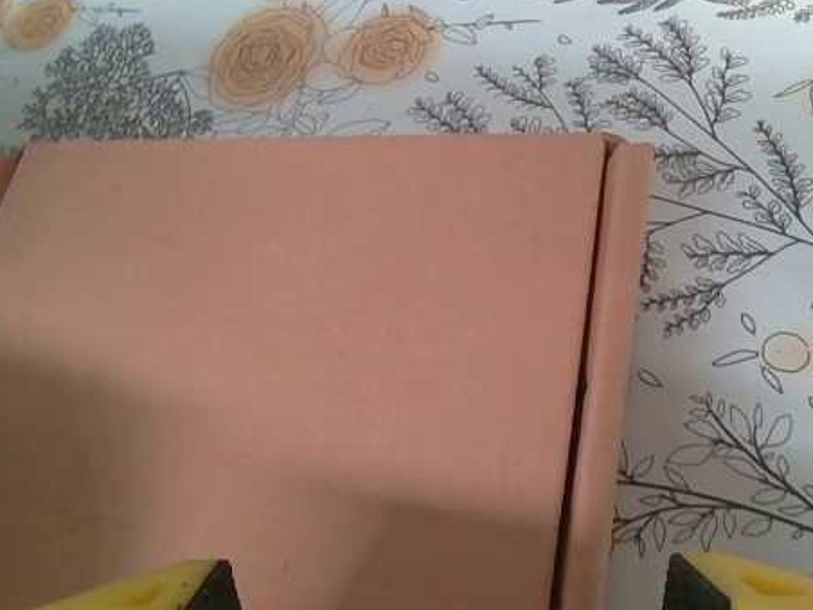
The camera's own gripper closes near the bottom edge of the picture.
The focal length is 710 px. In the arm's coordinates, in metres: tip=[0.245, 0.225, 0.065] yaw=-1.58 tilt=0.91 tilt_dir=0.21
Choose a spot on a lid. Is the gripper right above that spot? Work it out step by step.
Lid: pixel (277, 358)
Going straight down, the gripper lands at: (461, 591)
Offset right in the picture ≈ -0.029 m
Offset up in the picture ≈ 0.038 m
Picture right, in the arm's axes = (cos(yaw), sin(yaw)) = (cos(-1.58), sin(-1.58)) = (-0.009, -1.000)
Picture up, in the arm's axes = (-sin(yaw), cos(yaw)) = (1.000, -0.009)
Move = offset right * picture right + offset up * picture up = -0.029 * (-0.009, -1.000) + 0.038 * (1.000, -0.009) = (0.038, 0.029) m
Goal = tip + move = (0.245, 0.225) + (0.038, 0.029) = (0.283, 0.254) m
Length of the move = sqrt(0.038^2 + 0.029^2) = 0.048 m
Lined up (within 0.02 m)? 0.048 >= 0.02, so no
